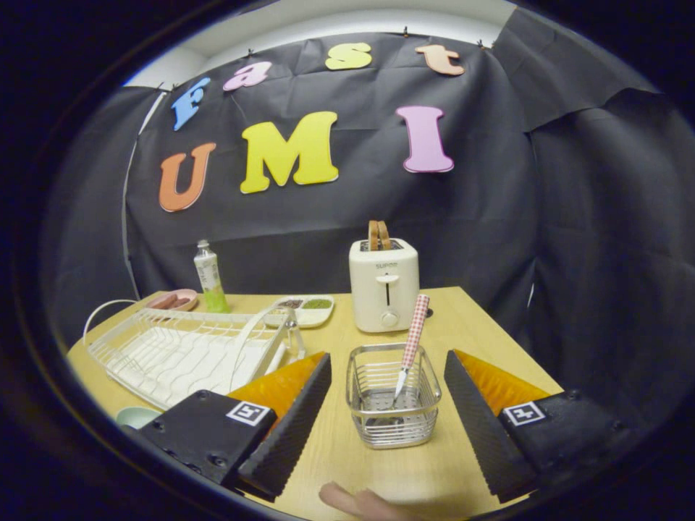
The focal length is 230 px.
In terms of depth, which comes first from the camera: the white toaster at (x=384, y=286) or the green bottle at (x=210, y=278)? white toaster
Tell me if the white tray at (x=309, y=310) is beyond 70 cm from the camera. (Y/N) N
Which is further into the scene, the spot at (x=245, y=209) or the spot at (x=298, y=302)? spot at (x=245, y=209)
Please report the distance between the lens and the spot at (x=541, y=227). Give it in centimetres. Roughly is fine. 59
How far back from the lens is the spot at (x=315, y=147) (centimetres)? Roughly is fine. 67
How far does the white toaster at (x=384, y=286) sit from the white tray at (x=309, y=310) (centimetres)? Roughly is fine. 24
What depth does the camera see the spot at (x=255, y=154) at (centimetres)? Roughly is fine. 69
